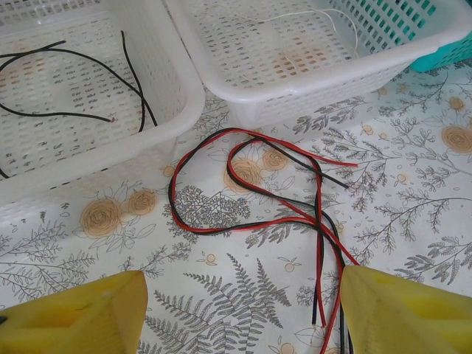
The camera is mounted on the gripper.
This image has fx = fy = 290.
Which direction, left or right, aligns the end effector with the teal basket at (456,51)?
right

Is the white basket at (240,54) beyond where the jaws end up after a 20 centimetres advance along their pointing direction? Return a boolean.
true

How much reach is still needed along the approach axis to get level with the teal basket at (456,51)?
I'd say 303 millimetres.

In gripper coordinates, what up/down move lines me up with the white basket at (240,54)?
Move the gripper 52 millimetres up.

